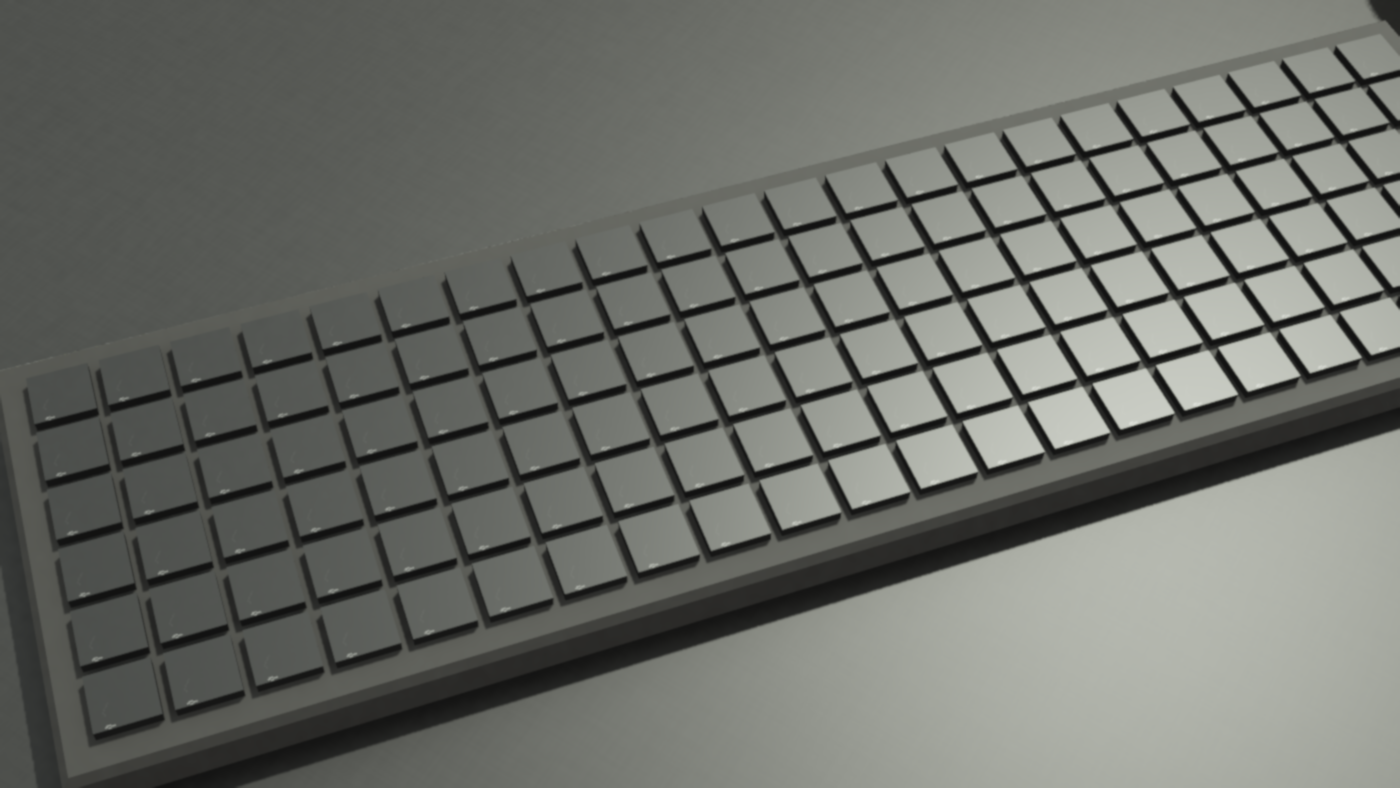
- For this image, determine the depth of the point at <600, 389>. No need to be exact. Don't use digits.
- Fifty-one centimetres.
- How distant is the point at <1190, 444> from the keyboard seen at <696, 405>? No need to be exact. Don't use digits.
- Thirteen centimetres.
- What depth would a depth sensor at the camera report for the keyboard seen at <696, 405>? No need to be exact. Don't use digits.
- Fifty centimetres.
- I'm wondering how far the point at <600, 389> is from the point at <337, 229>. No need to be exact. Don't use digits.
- Eleven centimetres.
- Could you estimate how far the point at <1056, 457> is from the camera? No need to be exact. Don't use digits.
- Fifty centimetres.
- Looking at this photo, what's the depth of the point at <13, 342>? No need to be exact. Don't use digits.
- Fifty-four centimetres.
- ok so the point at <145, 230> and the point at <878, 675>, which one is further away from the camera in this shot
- The point at <145, 230>.
